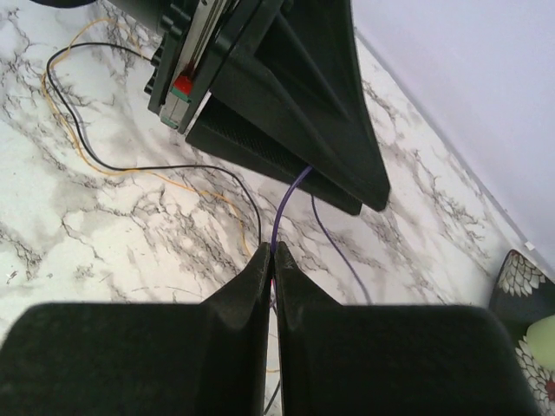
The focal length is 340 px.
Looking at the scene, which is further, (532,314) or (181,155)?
(532,314)

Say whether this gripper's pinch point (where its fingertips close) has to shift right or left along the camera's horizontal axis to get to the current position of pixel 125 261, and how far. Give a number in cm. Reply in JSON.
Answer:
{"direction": "left", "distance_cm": 14.1}

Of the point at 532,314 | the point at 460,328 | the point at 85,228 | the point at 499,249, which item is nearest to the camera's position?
the point at 460,328

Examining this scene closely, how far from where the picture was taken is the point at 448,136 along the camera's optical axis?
0.601m

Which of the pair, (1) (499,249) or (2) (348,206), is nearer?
(2) (348,206)

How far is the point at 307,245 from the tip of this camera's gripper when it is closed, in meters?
0.257

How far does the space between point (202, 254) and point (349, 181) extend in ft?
0.832

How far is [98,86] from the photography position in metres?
0.385

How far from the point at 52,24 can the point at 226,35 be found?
0.422 meters

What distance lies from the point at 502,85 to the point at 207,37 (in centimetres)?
57.1

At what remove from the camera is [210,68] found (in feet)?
0.348

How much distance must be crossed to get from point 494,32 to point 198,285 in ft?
1.785

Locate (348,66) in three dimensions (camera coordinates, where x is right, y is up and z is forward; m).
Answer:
(0.027, 0.056, 0.133)

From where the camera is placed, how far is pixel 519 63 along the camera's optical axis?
1.610 feet

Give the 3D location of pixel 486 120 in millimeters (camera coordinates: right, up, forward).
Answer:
(342, 147, 558)

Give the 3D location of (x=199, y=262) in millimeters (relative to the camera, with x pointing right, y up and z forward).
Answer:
(-81, -54, 349)

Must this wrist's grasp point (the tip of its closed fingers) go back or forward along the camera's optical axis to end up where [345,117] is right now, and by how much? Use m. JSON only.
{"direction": "back", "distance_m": 0.019}

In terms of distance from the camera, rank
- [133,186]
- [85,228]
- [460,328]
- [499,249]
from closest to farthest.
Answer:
[460,328] < [85,228] < [133,186] < [499,249]

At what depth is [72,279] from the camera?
0.301 metres

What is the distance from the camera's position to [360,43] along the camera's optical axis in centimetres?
60.5

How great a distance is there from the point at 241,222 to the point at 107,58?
0.255m

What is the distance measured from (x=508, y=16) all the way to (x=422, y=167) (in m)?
0.236

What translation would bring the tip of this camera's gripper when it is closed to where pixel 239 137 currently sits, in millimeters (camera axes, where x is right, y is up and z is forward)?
(-10, 46, -16)

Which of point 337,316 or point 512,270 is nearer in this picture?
point 337,316

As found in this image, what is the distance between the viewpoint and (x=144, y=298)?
1.036 feet

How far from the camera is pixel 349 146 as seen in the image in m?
0.129

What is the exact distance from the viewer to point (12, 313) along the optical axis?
27.6 cm
